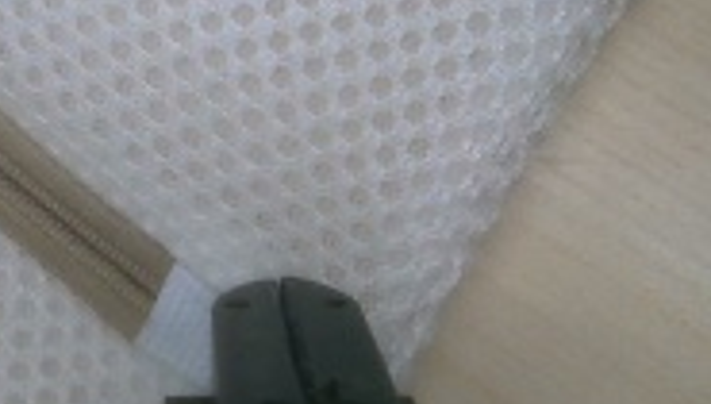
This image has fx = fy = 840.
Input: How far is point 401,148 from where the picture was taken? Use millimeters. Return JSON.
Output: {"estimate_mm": 98}
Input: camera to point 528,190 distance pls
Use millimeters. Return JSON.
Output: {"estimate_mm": 113}
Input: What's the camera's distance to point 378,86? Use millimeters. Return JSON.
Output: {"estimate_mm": 98}
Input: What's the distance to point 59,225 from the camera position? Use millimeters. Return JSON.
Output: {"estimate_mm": 97}
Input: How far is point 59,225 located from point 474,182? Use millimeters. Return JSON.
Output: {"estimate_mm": 49}
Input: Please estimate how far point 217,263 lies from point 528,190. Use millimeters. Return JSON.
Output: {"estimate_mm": 42}
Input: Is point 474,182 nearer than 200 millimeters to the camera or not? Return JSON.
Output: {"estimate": true}
